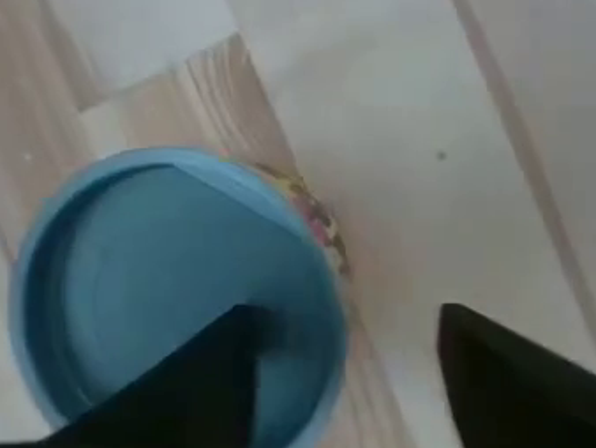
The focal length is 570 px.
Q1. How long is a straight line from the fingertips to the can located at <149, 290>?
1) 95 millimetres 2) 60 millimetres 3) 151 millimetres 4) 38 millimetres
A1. 4

